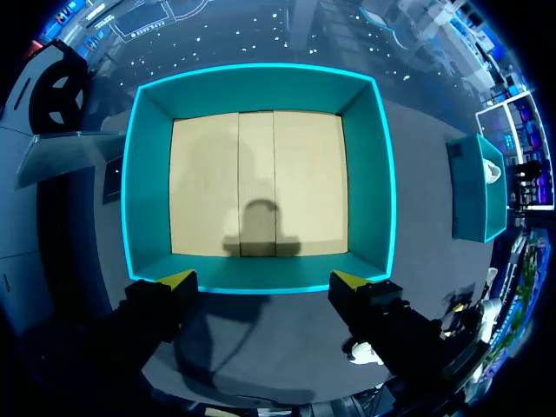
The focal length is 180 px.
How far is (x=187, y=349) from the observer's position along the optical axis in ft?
1.104

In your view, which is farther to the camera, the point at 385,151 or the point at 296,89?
the point at 296,89

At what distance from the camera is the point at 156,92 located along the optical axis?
21.1 centimetres

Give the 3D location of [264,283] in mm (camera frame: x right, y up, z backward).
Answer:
(-9, -95, -216)

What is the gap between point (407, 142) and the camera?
347 mm

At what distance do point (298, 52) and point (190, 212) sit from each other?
453mm

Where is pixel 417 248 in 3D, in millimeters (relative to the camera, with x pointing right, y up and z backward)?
(373, -103, -353)

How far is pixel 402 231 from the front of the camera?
13.79 inches

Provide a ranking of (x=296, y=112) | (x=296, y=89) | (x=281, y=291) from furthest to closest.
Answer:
(x=296, y=112) > (x=296, y=89) > (x=281, y=291)

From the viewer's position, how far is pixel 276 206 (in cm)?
33.6

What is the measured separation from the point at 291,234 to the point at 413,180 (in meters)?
0.334

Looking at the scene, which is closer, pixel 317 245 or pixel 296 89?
pixel 296 89

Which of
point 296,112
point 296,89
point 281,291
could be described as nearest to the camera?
point 281,291

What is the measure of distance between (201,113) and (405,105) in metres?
0.515

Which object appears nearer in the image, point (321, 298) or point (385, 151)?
point (385, 151)

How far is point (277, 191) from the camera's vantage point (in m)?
0.335

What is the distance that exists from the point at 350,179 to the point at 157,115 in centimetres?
38.3

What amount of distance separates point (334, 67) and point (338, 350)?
721 millimetres

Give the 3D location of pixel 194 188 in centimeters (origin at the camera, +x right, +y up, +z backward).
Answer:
(-14.8, 3.8, -32.9)

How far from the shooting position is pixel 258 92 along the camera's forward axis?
0.859 ft

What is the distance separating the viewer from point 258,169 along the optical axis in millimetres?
333

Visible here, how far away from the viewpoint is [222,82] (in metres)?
0.226

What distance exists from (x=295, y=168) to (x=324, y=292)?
0.257 meters
